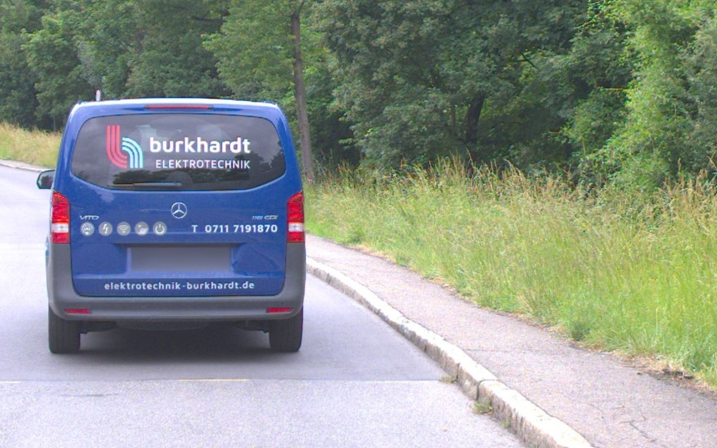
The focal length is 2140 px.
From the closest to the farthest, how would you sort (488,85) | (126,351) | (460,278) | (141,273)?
(141,273) < (126,351) < (460,278) < (488,85)

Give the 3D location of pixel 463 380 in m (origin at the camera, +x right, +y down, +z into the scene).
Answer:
(0.69, 1.03, 14.20)

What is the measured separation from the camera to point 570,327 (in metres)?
17.5

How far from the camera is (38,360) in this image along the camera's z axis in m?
15.0

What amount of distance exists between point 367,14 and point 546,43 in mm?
3816

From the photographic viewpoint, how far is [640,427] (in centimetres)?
1123

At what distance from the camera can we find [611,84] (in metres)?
38.5

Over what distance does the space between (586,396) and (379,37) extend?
29101 mm

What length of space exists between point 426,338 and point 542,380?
3.45 metres

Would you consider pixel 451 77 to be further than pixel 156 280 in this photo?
Yes

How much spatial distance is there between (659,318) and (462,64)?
24.3m

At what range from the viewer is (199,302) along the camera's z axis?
569 inches

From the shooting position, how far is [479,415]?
12.5 metres

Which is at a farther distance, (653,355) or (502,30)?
(502,30)

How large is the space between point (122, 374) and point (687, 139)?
1167 centimetres

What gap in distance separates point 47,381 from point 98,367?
68cm

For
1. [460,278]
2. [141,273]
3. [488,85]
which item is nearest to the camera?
[141,273]

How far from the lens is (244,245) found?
47.7 feet

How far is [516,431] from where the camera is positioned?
11884 millimetres

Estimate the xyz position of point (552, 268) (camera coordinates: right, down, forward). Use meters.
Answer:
(1.68, 0.39, 18.61)

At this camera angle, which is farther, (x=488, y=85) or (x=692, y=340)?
(x=488, y=85)

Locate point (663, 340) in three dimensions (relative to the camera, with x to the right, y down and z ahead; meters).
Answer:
(2.15, 0.82, 15.13)

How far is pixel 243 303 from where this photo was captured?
47.6 ft
